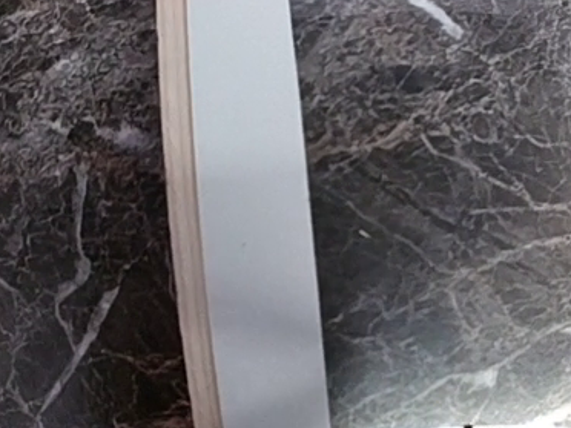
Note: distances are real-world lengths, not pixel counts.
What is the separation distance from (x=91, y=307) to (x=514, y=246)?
0.392ft

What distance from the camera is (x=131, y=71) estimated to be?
136 mm

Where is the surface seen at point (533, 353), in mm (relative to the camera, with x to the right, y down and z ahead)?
(74, 43, 143)

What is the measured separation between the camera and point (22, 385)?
0.131 metres

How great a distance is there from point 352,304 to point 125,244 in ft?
0.204

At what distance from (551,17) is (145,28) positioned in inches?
4.96

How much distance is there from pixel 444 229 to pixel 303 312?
46 mm

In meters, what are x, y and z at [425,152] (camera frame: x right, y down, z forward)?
(0.039, -0.017, 0.141)

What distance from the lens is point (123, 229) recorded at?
0.135 metres

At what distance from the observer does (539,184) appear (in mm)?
144

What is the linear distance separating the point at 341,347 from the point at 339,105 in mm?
65

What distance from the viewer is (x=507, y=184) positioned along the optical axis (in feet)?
0.470

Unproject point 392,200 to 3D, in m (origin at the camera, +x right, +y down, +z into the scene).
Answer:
(0.029, -0.004, 0.140)

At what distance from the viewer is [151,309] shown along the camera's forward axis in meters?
0.135

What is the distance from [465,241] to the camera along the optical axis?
14.2 cm

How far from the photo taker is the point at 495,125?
5.65 inches

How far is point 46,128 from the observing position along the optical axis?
5.25 inches
